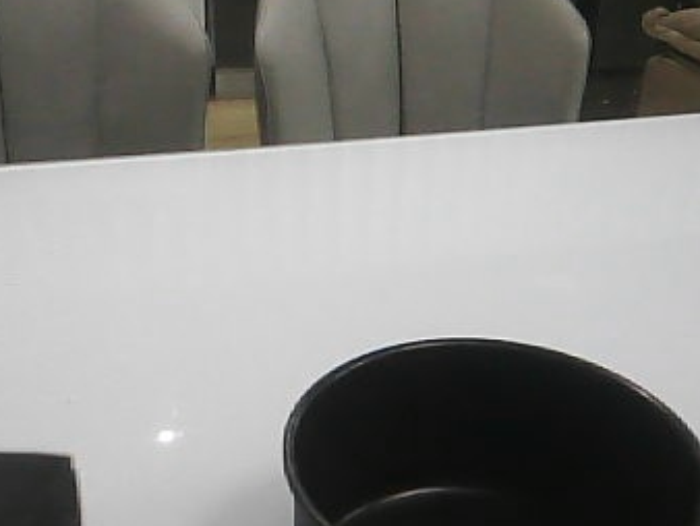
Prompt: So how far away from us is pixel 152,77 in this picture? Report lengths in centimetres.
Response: 130.5 cm

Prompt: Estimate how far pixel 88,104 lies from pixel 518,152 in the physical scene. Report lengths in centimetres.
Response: 63.0 cm

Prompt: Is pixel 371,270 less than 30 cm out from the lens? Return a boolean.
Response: false

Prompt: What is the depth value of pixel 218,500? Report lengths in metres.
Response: 0.496 m

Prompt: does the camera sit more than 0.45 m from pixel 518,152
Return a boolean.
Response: true

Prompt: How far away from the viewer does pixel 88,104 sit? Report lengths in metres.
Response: 1.340 m

